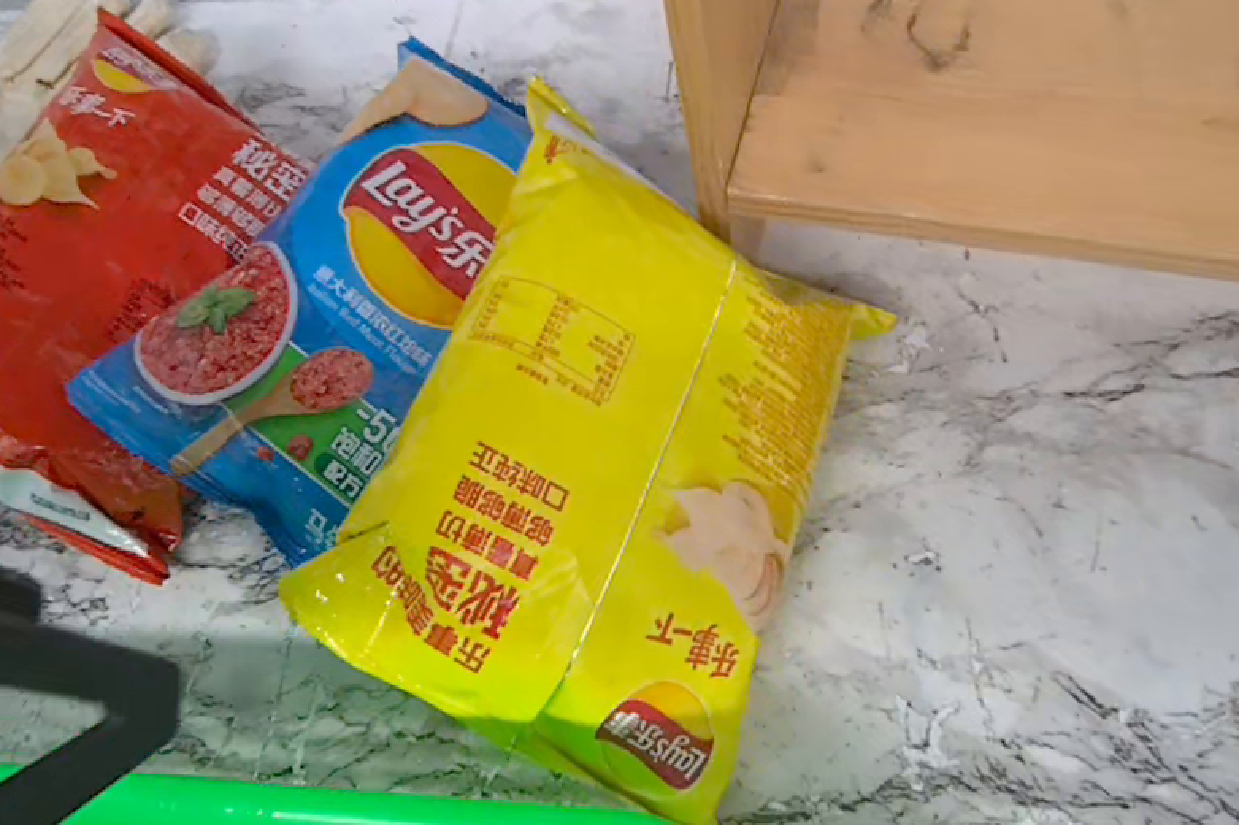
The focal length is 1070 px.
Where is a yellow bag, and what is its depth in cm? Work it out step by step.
Pixel: (549, 573)
Edges: (484, 733), (726, 247)
Size in the image = √((726 - 484)² + (733 - 247)²) = 543 px
Physical size ≈ 17.4 cm
Distance = focal length · physical size / size in the image = 1070 · 17.4 / 543 = 34.3 cm
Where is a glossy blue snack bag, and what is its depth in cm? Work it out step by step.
Pixel: (264, 381)
Edges: (187, 482), (466, 73)
Size in the image = √((466 - 187)² + (482 - 73)²) = 495 px
Physical size ≈ 19.3 cm
Distance = focal length · physical size / size in the image = 1070 · 19.3 / 495 = 41.7 cm
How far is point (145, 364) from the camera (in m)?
0.397
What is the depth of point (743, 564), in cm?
35.7
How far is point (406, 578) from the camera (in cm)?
32.3
